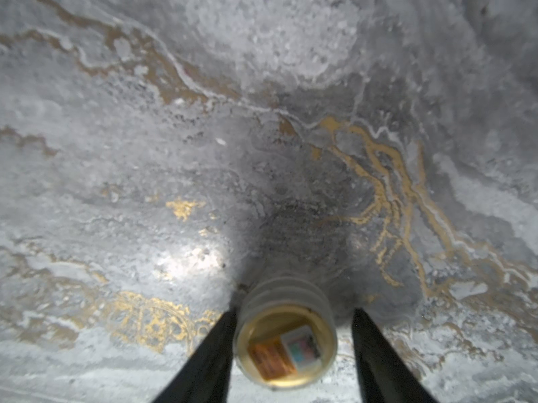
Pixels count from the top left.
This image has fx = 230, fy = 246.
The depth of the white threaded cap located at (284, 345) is 8.4 cm.
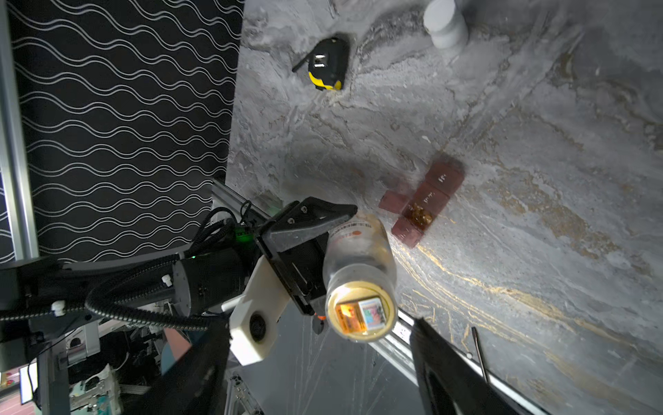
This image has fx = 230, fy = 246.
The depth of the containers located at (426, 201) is 31.0 cm.
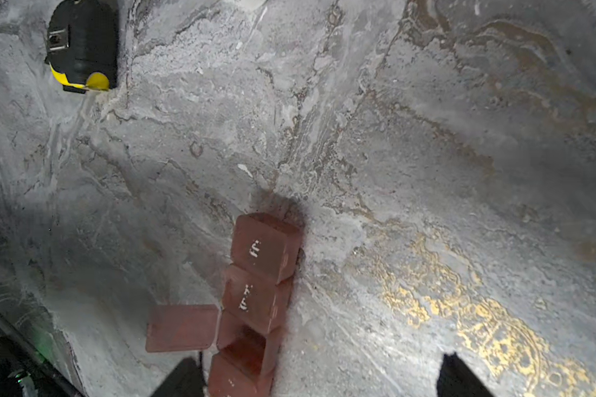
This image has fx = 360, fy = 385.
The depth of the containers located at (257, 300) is 20.8 cm.
